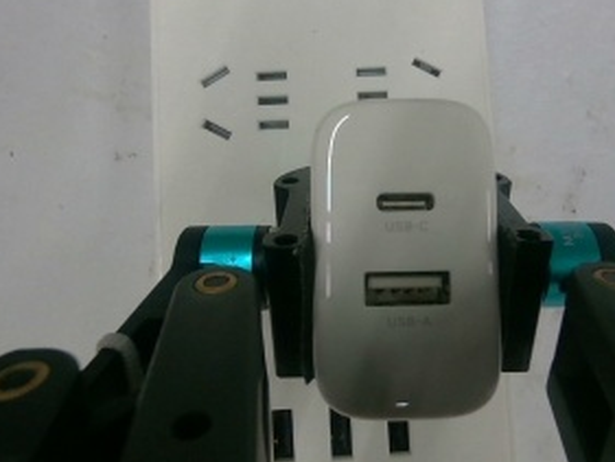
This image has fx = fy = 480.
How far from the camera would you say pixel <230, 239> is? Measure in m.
approx. 0.094 meters

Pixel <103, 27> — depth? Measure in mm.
approx. 157 millimeters

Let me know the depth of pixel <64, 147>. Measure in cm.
approx. 15.5 centimeters

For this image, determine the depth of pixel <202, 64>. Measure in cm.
approx. 12.3 centimeters

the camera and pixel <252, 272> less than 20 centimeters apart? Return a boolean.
true

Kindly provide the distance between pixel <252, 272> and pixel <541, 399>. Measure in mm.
approx. 105 millimeters

